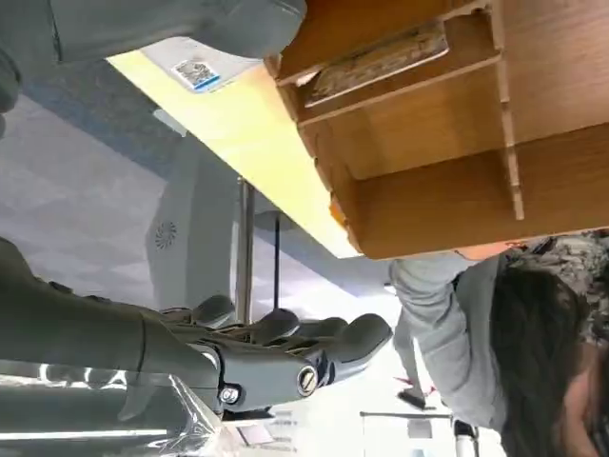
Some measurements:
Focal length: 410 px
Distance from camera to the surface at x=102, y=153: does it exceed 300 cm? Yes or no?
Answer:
No.
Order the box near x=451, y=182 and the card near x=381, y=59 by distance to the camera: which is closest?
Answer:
The card.
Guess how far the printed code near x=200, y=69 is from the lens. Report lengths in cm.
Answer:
26.1 cm.
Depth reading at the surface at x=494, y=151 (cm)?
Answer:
26.8 cm.
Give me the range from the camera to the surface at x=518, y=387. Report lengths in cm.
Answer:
68.4 cm.
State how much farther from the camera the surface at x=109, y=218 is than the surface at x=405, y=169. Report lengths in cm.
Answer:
202.6 cm.
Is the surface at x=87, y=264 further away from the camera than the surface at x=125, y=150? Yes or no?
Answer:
Yes.
